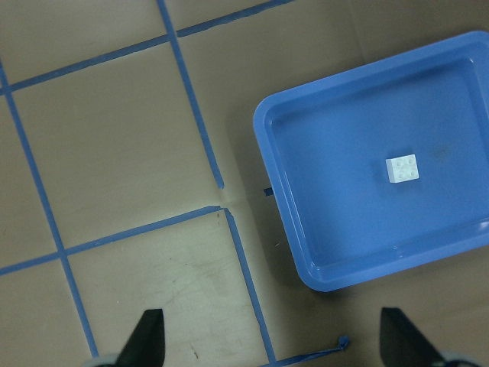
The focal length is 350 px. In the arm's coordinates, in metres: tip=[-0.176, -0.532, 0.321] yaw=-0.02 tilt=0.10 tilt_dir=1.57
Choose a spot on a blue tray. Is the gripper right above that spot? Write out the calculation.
Blue tray: at (359, 227)
Spot straight below the gripper: (258, 224)
Gap right in the image ≈ 0.139 m
Gap up in the image ≈ -0.007 m
Image right, in the arm's axes = (cos(yaw), sin(yaw)) = (cos(-0.02), sin(-0.02)) = (1.000, -0.020)
Image up, in the arm's axes = (-sin(yaw), cos(yaw)) = (0.020, 1.000)
Move = gap right × image right + gap up × image up = 0.139 × (1.000, -0.020) + (-0.007) × (0.020, 1.000) = (0.139, -0.010) m
Target = tip + move = (-0.176, -0.532) + (0.139, -0.010) = (-0.037, -0.542) m
Length of the move = √(0.139² + (-0.010)²) = 0.139 m
Lined up (within 0.02 m)? 0.139 ≥ 0.02, so no
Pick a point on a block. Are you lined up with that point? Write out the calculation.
Block: at (401, 167)
Spot straight below the gripper: (258, 224)
Gap right in the image ≈ 0.189 m
Gap up in the image ≈ 0.073 m
Image right, in the arm's axes = (cos(yaw), sin(yaw)) = (cos(-0.02), sin(-0.02)) = (1.000, -0.020)
Image up, in the arm's axes = (-sin(yaw), cos(yaw)) = (0.020, 1.000)
Move = gap right × image right + gap up × image up = 0.189 × (1.000, -0.020) + 0.073 × (0.020, 1.000) = (0.190, 0.069) m
Target = tip + move = (-0.176, -0.532) + (0.190, 0.069) = (0.014, -0.463) m
Length of the move = √(0.190² + 0.069²) = 0.202 m
Lined up (within 0.02 m)? 0.202 ≥ 0.02, so no
